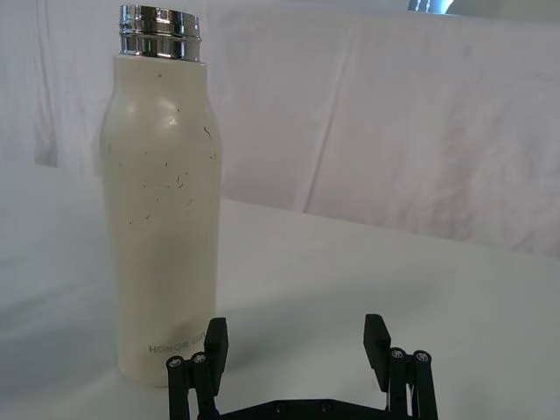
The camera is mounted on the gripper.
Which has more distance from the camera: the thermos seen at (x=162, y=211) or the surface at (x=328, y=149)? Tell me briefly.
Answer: The surface at (x=328, y=149) is more distant.
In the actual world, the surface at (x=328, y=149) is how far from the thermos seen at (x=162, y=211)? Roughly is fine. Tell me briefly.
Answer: Roughly 41 centimetres.
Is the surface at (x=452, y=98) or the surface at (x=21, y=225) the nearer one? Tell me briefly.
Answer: Should be the surface at (x=21, y=225).
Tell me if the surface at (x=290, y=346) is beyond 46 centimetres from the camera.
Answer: No.
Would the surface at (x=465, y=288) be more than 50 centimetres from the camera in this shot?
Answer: No.
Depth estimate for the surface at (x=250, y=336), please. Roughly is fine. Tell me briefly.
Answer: That's 28 centimetres.
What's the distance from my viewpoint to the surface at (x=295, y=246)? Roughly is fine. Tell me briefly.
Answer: I'd say 44 centimetres.
